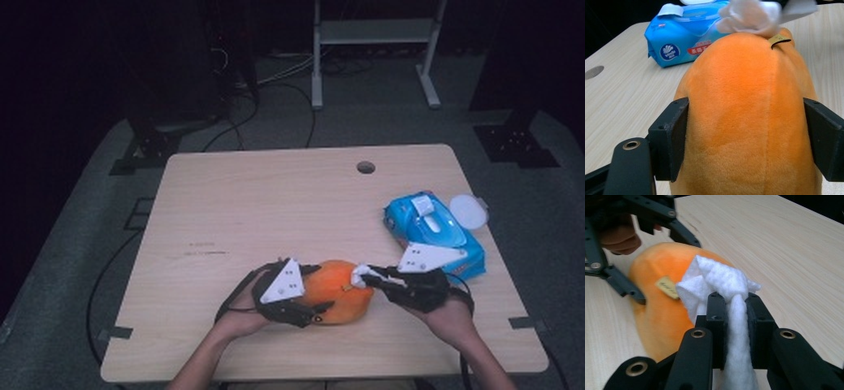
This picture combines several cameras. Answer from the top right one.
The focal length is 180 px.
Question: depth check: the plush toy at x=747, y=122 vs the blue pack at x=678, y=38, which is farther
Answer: The blue pack is more distant.

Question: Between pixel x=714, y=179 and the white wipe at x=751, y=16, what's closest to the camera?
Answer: Pixel x=714, y=179 is nearer.

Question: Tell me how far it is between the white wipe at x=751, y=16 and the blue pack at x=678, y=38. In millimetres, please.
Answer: It's about 219 mm.

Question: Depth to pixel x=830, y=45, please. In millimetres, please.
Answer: Maybe 265 mm.

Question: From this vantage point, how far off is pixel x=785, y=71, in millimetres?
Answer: About 84 mm.

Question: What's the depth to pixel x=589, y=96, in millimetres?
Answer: It's 337 mm away.

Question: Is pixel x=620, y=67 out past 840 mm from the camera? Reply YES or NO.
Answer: NO

